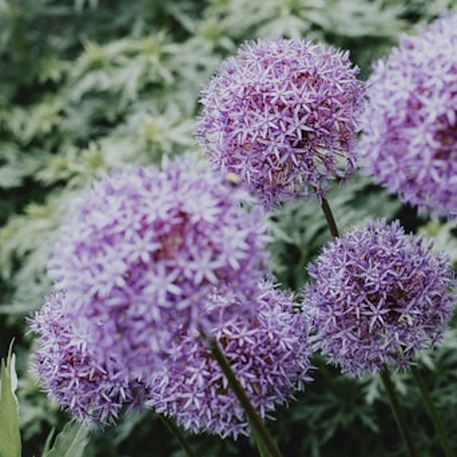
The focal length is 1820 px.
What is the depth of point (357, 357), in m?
1.084
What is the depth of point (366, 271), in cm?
106.6
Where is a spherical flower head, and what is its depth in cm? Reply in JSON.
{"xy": [154, 259], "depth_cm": 90.4}
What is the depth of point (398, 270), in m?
1.074
